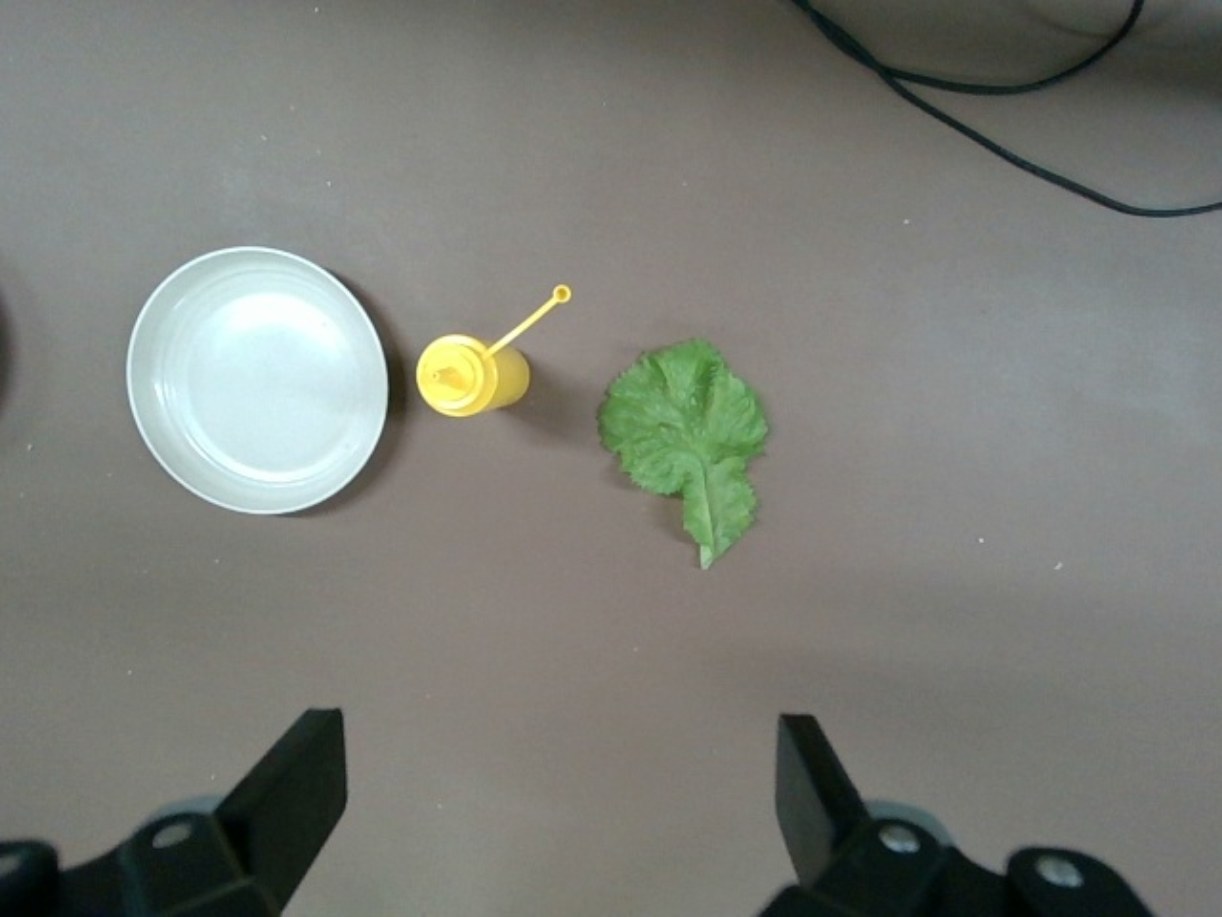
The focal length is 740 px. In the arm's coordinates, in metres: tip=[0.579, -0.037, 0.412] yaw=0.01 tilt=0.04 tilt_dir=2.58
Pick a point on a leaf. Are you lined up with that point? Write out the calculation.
Leaf: at (684, 425)
Where the gripper would land: (614, 488)
Offset right in the image ≈ 0.052 m
Offset up in the image ≈ 0.049 m
Image right, in the arm's axes = (cos(yaw), sin(yaw)) = (cos(0.01), sin(0.01)) = (1.000, 0.010)
Image up, in the arm's axes = (-sin(yaw), cos(yaw)) = (-0.010, 1.000)
Move = offset right × image right + offset up × image up = 0.052 × (1.000, 0.010) + 0.049 × (-0.010, 1.000) = (0.052, 0.050) m
New position = tip + move = (0.579, -0.037) + (0.052, 0.050) = (0.631, 0.013) m
Length of the move = √(0.052² + 0.050²) = 0.072 m
Lined up (within 0.02 m)? 0.072 ≥ 0.02, so no
